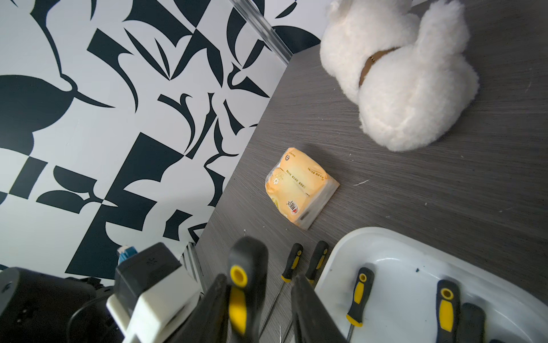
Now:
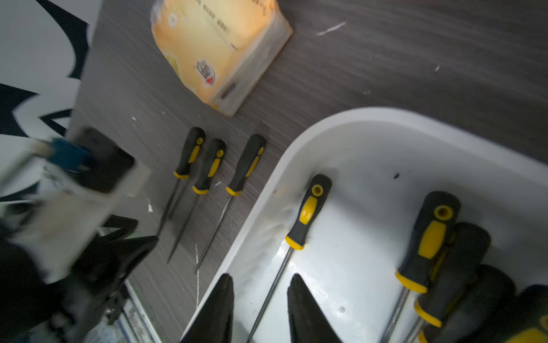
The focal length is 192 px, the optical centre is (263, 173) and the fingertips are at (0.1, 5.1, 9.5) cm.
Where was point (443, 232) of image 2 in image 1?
[452, 309]
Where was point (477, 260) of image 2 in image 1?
[480, 330]
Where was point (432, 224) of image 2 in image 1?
[442, 302]
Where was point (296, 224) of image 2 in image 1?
[352, 304]
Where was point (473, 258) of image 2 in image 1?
[477, 327]
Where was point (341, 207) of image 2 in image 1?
[384, 294]
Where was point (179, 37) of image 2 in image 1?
[279, 189]
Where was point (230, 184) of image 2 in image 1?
[305, 274]
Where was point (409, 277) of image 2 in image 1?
out of view
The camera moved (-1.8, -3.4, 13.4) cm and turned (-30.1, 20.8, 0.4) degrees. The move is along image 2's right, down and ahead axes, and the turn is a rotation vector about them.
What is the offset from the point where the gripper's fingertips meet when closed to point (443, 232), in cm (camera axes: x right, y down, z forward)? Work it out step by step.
In image 1: (452, 309)
Lens distortion: small
Without the rotation = (452, 309) rotated by (30.1, -20.8, -0.4) degrees = (330, 177)
Parallax in x = 330 − 443 = -113 px
Pixels from centre = 330 − 263 = 67 px
Depth = (focal length × move right − pixels from centre × move ahead) / parallax = (192 × (-1.8) − 67 × 13.4) / (-113) = (-345.6 − 897.8) / (-113) = -1243.4 / (-113) = 11.0 cm
Right of the camera ≈ 10.3 cm
Down from the camera ≈ 3.2 cm
Offset = (right, down, depth) − fingertips = (10.3, 3.2, 11.0) − (0.1, 5.1, 9.5) = (10.2, -1.9, 1.5) cm
If I closed now, would that point be between the fingertips? no
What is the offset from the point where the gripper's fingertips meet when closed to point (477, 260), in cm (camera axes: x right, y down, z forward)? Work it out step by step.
In image 1: (480, 330)
Lens distortion: small
Without the rotation = (480, 330) rotated by (30.1, -20.8, -0.4) degrees = (341, 186)
Parallax in x = 341 − 477 = -136 px
Pixels from centre = 341 − 263 = 78 px
Depth = (focal length × move right − pixels from centre × move ahead) / parallax = (192 × (-1.8) − 78 × 13.4) / (-136) = (-345.6 − 1045.2) / (-136) = -1390.8 / (-136) = 10.2 cm
Right of the camera ≈ 11.4 cm
Down from the camera ≈ 4.4 cm
Offset = (right, down, depth) − fingertips = (11.4, 4.4, 10.2) − (0.1, 5.1, 9.5) = (11.3, -0.7, 0.7) cm
If I closed now, would that point be between the fingertips? no
